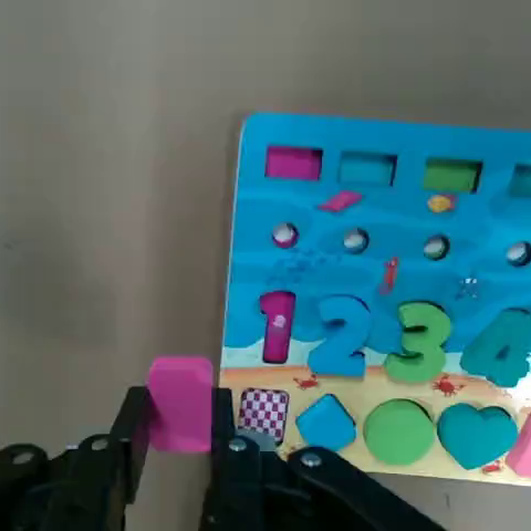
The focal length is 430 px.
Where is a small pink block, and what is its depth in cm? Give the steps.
Position in the image: (178, 403)
Edge pixels: (179, 356), (179, 453)
Span in pixels = 453 - 356 = 97 px
Actual span: about 3.5 cm
Distance from the camera = focal length * actual span / span in pixels = 430 * 3.5 / 97 = 15.5 cm
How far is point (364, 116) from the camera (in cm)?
18.9
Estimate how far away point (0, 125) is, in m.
0.197
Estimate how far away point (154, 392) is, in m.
0.151
